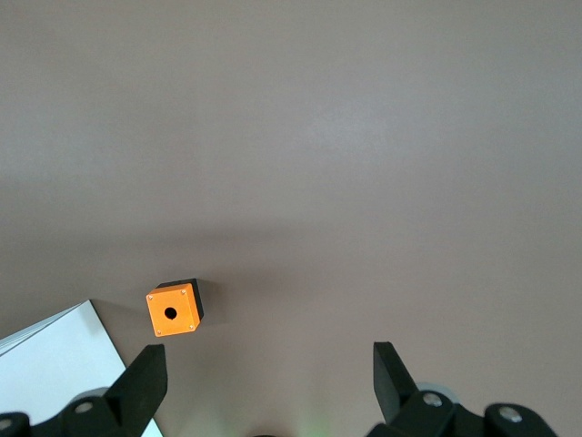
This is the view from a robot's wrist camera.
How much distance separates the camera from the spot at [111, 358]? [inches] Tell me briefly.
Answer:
The depth of the spot at [111, 358] is 25.8 inches.
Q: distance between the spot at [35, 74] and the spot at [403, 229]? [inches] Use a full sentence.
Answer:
A string stretched from the spot at [35, 74] to the spot at [403, 229] would measure 27.9 inches.
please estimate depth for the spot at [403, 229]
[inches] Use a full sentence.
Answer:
The estimated depth of the spot at [403, 229] from the camera is 25.2 inches.
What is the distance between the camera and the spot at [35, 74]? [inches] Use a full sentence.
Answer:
The picture puts the spot at [35, 74] at a depth of 24.1 inches.
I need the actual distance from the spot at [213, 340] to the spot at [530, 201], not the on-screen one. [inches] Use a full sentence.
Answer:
From the spot at [213, 340] to the spot at [530, 201] it is 25.3 inches.
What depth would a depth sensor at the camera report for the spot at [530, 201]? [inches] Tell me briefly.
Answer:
The spot at [530, 201] is at a depth of 24.8 inches.
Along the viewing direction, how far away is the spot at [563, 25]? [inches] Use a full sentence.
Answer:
Looking through the camera, the spot at [563, 25] is about 23.0 inches away.
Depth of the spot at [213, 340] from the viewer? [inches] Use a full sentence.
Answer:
The camera's distance to the spot at [213, 340] comes out to 26.8 inches.
